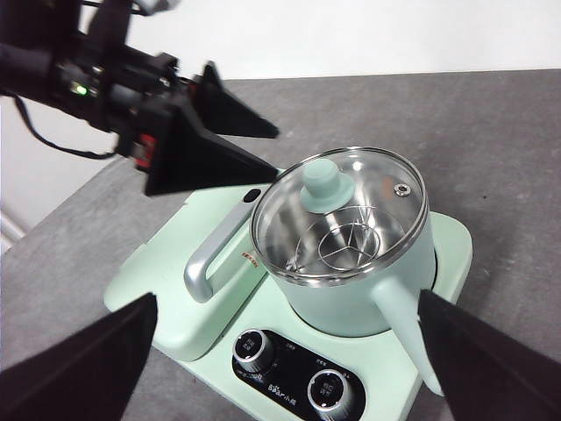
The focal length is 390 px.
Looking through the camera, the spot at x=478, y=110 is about 24 inches away.
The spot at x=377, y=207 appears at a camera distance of 13 inches.
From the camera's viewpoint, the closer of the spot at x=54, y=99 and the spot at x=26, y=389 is the spot at x=26, y=389.
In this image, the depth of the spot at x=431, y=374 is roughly 10 inches.
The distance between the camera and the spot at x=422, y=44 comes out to 28 inches.
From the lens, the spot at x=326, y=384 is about 12 inches away.
